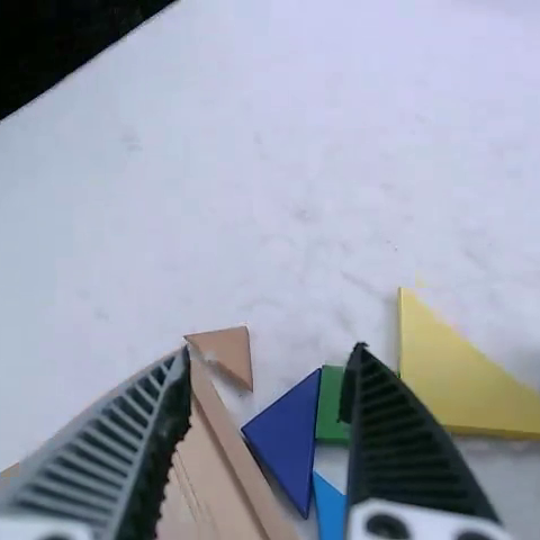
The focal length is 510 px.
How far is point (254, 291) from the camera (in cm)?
29.3
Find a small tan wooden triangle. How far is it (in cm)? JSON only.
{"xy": [225, 348], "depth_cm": 27.7}
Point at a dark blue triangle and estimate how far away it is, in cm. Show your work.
Location: (280, 433)
Endpoints: (247, 438), (314, 443)
Span in the image = √((314 - 247)² + (443 - 438)²) = 67 px
Real span ≈ 3.2 cm
Distance from the camera = focal length · real span / span in the image = 510 · 3.2 / 67 = 24.4 cm
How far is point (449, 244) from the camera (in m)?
0.274
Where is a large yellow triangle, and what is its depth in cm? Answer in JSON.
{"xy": [470, 394], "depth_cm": 22.5}
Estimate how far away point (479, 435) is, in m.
0.218
